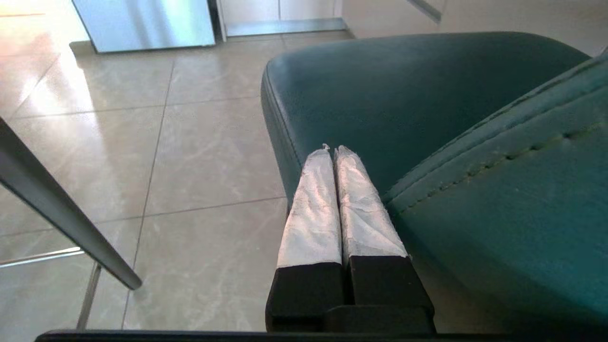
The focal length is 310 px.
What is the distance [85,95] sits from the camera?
138.9 centimetres

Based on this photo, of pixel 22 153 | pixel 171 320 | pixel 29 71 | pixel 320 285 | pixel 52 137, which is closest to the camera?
pixel 320 285

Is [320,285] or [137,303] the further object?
[137,303]

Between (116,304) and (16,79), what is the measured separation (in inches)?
54.75

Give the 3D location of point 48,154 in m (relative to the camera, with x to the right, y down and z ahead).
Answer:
(-0.949, -0.078, 1.131)

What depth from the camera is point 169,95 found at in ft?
4.633

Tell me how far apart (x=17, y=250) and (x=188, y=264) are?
0.483m

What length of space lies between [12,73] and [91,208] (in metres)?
1.103

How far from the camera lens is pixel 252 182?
105.6cm

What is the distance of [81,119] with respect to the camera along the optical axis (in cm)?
127.6

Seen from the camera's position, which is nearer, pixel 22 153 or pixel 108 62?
pixel 22 153

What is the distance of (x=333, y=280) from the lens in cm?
7.6

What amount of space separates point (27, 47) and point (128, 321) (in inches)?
70.15

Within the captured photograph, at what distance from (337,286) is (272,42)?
1.925 metres

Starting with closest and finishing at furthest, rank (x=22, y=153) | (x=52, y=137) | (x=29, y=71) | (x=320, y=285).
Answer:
(x=320, y=285), (x=22, y=153), (x=52, y=137), (x=29, y=71)

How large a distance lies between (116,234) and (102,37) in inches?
47.35

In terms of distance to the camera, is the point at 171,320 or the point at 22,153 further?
the point at 171,320

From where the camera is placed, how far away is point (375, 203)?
0.101m

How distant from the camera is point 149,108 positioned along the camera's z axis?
134.4 centimetres

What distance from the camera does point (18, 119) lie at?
1262 millimetres

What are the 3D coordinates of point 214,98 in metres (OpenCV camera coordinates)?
(-0.409, -0.347, 1.397)

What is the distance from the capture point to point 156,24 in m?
1.571

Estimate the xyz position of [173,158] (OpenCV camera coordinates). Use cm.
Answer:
(-48.4, -6.2, 113.1)
